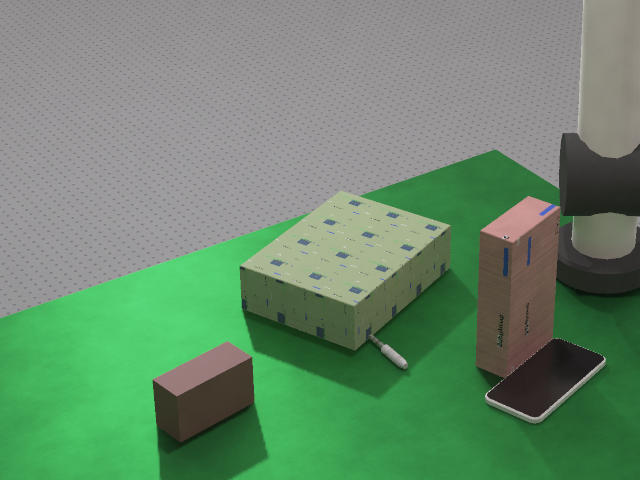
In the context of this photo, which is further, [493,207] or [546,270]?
[493,207]

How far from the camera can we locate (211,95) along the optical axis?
4203mm

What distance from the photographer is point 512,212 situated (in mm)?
1822

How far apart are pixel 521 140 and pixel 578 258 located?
77.82 inches

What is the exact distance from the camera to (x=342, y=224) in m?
2.037

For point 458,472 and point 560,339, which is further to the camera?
point 560,339

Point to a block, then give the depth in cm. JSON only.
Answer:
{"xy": [203, 391], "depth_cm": 177.0}

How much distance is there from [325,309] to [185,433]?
0.777 feet

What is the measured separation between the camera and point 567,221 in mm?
2152

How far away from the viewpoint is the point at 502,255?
1786 millimetres

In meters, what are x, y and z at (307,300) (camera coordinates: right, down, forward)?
(-0.014, 0.069, 1.922)

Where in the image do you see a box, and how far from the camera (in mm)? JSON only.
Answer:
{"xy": [516, 285], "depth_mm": 1807}

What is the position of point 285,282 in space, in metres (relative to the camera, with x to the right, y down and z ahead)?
(-0.040, 0.049, 1.929)

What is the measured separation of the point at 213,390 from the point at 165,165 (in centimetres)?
215.2

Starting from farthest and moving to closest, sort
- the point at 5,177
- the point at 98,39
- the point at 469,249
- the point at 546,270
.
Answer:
the point at 98,39 > the point at 5,177 > the point at 469,249 > the point at 546,270

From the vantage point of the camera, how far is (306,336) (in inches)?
76.43

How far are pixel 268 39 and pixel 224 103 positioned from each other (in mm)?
392

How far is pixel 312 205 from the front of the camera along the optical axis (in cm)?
371.9

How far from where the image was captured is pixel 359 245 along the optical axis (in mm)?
1994
